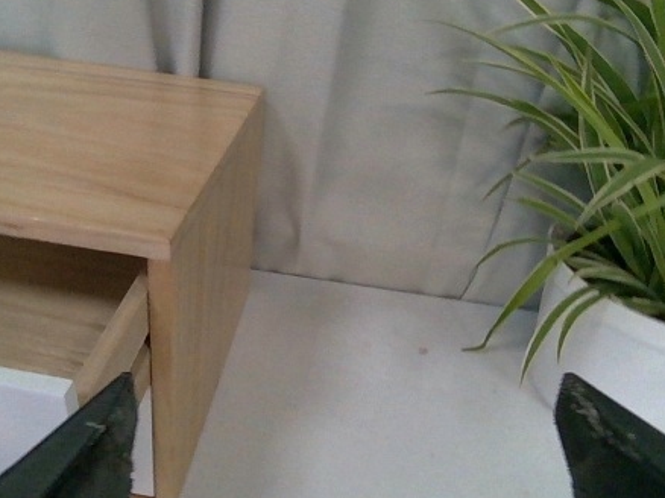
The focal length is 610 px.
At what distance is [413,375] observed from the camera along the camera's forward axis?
53.9cm

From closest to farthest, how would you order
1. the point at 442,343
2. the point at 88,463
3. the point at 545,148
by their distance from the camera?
the point at 88,463, the point at 545,148, the point at 442,343

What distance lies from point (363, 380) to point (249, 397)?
10.1 cm

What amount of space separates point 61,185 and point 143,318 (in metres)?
0.085

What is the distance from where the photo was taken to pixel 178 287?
0.301m

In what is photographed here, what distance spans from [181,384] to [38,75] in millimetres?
288

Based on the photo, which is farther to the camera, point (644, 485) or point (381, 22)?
point (381, 22)

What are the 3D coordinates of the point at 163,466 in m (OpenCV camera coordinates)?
(-0.102, 0.132, 0.357)

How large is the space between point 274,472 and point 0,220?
0.258m

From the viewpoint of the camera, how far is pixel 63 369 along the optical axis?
306 mm

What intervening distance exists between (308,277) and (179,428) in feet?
0.987

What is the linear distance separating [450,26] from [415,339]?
279mm

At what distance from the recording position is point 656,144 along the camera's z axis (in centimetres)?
46.3

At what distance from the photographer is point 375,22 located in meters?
0.492

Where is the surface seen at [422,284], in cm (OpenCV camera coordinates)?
(9.2, 3.7, 63.3)

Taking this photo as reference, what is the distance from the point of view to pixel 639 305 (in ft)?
1.438

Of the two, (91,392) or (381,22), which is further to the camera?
(381,22)

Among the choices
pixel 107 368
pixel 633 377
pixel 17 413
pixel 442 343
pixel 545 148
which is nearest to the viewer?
pixel 17 413

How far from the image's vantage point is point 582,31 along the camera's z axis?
0.468m

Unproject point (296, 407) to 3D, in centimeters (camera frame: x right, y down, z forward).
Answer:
(-2.9, 12.8, 48.7)

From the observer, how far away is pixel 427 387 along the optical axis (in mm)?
528

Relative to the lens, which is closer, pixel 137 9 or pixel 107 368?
pixel 107 368

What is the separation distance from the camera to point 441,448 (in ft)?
1.554
